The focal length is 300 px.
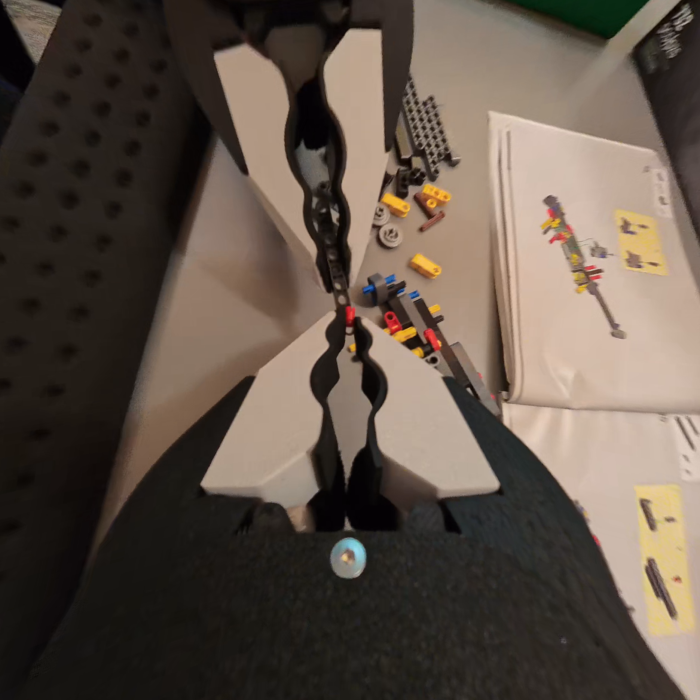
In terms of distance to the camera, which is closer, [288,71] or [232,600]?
[232,600]

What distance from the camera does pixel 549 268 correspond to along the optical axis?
249mm

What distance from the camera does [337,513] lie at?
193mm

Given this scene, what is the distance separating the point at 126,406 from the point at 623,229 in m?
0.423

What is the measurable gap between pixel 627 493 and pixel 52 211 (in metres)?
0.429

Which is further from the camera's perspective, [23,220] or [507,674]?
[23,220]

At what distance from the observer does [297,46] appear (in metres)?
0.129

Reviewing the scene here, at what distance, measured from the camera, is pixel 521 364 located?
0.218 meters

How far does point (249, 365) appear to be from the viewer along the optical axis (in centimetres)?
19.9

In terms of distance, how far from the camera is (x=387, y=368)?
0.325 ft

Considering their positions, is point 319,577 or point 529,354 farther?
point 529,354

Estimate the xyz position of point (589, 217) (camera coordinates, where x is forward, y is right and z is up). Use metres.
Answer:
(0.272, 0.218, 0.121)

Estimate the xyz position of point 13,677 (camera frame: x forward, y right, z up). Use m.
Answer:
(0.140, -0.154, -0.150)

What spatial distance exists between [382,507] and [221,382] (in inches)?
5.18

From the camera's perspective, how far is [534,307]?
0.776ft

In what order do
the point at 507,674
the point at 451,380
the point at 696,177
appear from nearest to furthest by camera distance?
1. the point at 507,674
2. the point at 451,380
3. the point at 696,177

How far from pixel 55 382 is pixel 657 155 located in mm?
536

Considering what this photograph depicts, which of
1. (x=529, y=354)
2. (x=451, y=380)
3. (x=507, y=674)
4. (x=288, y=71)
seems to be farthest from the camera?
(x=529, y=354)

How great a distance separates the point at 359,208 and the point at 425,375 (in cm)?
9.0

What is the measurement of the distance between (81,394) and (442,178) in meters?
0.292

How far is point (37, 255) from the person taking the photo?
0.552ft

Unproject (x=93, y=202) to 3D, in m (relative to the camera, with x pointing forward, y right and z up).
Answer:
(0.178, -0.150, 0.086)

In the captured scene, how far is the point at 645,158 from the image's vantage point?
300 millimetres
